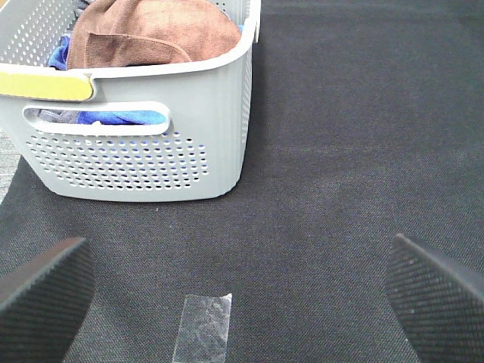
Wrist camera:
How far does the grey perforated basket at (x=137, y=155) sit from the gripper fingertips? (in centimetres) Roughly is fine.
25 cm
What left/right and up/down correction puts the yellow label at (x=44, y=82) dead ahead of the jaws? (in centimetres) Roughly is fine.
left 13 cm; up 3 cm
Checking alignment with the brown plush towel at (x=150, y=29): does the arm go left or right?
left
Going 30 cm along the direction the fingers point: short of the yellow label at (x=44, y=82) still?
no
